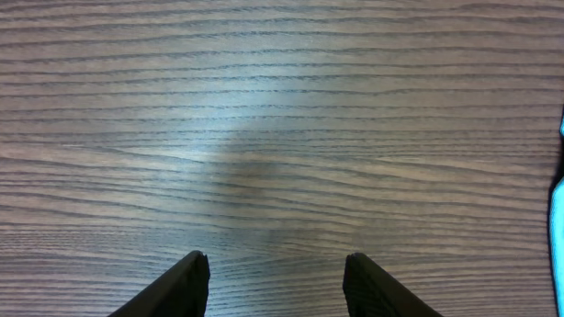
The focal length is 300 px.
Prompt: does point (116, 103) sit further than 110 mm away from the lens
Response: yes

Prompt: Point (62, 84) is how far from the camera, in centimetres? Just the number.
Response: 18.5

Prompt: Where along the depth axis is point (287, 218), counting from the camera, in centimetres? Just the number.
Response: 20.9

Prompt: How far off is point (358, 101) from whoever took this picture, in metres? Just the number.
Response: 0.210

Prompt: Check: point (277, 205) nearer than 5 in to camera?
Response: no

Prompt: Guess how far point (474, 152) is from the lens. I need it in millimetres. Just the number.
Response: 224

